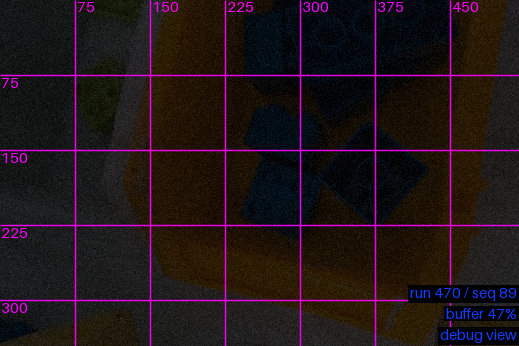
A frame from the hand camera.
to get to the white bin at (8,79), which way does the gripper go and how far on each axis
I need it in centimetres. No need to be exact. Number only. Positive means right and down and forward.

[-14, -2, 15]

